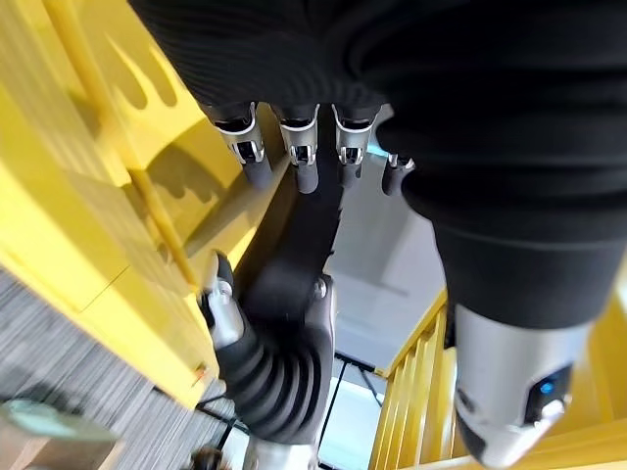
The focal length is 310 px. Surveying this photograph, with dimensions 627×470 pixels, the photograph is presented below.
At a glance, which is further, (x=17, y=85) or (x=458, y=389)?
(x=17, y=85)

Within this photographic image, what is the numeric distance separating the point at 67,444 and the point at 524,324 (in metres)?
1.152

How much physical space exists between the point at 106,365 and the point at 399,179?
137.0 cm

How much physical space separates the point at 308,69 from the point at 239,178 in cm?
16.5

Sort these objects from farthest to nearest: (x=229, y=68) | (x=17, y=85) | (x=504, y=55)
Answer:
1. (x=17, y=85)
2. (x=229, y=68)
3. (x=504, y=55)

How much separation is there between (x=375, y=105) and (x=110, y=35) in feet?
0.470

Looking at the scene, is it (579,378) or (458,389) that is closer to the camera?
(458,389)

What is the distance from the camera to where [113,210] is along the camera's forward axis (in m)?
0.158

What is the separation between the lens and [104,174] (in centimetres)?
13.6

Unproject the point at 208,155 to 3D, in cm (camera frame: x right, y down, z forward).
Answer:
(-7.7, -6.8, 21.0)

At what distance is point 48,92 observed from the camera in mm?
115

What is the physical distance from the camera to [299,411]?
0.521 ft

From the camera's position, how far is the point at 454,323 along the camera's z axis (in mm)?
75

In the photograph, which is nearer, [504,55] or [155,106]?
[504,55]

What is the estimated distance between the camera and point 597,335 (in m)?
0.329

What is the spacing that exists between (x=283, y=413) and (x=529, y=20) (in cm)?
16.8

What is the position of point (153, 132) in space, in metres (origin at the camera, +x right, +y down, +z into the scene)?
(-0.099, -0.072, 0.182)

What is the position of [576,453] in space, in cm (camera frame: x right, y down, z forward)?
(22.1, 17.3, 26.5)

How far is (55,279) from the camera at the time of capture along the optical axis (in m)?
0.620

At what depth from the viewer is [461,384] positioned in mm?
79

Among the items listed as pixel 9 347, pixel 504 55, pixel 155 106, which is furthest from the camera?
pixel 9 347

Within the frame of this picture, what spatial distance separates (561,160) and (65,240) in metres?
0.791

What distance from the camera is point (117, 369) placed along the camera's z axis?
1201 millimetres
